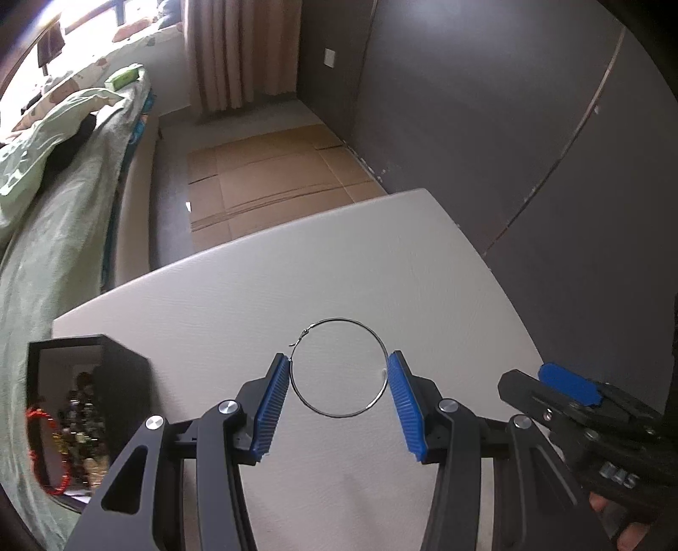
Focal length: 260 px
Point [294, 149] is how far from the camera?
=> 99.2 cm.
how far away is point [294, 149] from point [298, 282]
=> 100.8 cm.
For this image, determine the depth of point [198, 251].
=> 71.5 cm.
